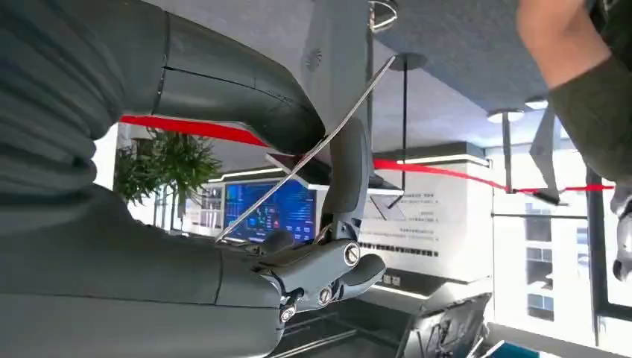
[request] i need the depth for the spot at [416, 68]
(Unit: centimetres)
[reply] approximately 244 centimetres
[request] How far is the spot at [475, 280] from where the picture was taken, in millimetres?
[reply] approximately 4183 millimetres
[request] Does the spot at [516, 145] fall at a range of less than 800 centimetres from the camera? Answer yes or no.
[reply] yes
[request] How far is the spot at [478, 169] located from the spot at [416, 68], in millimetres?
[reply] approximately 2844 millimetres
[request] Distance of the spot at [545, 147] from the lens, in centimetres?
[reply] approximately 273 centimetres
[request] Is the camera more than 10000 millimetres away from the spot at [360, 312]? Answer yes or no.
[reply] no
